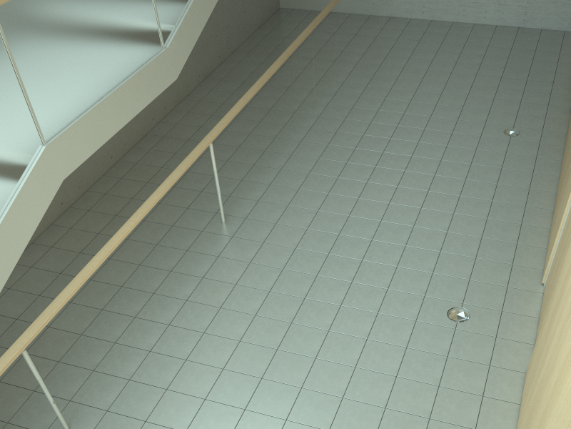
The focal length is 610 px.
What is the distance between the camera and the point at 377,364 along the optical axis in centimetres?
452

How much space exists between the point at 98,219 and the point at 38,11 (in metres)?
2.76

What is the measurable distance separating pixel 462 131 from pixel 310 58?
2.87m

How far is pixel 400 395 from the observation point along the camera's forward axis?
4239 millimetres

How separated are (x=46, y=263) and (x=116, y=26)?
233cm

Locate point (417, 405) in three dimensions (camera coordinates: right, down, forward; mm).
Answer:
(945, 1316, 4156)

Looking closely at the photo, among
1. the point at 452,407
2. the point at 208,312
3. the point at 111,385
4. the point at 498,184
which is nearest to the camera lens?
the point at 452,407

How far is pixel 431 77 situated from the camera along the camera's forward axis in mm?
8773

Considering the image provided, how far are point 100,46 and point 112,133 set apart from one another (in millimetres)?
524

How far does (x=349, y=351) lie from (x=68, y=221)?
3352mm

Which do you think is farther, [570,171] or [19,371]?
[570,171]

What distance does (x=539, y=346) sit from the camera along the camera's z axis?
3911 mm

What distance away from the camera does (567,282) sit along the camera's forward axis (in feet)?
11.0

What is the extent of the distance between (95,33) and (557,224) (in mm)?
3740

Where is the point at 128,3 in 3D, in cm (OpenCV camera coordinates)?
(-106, -134, 477)

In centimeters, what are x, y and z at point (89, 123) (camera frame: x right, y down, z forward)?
(-129, -56, 442)

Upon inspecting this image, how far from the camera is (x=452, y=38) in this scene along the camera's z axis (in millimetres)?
9815

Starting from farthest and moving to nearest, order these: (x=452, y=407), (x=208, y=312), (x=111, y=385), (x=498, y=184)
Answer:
(x=498, y=184), (x=208, y=312), (x=111, y=385), (x=452, y=407)

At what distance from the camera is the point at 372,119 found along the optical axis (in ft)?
25.9

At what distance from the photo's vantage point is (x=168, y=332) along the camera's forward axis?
4.97 m

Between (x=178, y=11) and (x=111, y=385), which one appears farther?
(x=178, y=11)

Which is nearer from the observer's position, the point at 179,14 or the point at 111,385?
the point at 111,385

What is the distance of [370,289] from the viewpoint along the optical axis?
5.26 meters
